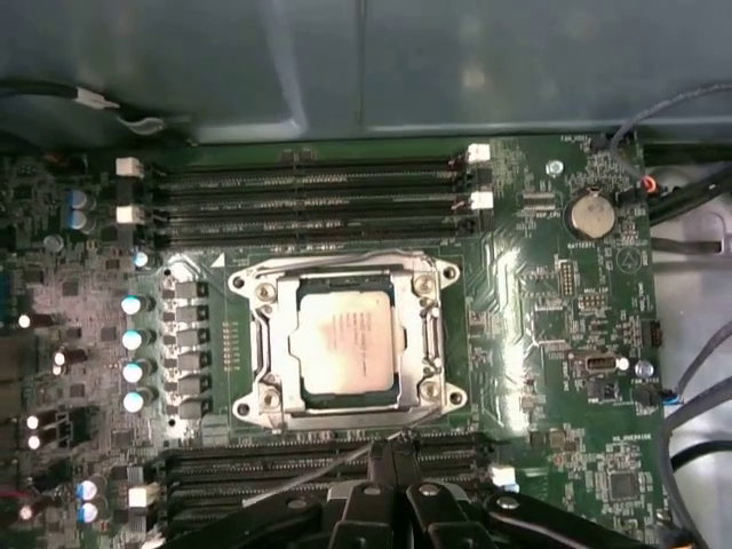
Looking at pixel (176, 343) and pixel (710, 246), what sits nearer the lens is pixel (176, 343).
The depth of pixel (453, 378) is 20.5 centimeters.
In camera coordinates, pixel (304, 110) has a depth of 18.2 centimeters.
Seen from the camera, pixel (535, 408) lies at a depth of 20.6 centimeters.
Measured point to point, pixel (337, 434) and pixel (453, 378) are 5.7 centimeters apart.
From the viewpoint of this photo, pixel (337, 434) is 20.1 centimeters away.
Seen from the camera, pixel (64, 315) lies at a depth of 20.1 centimeters.
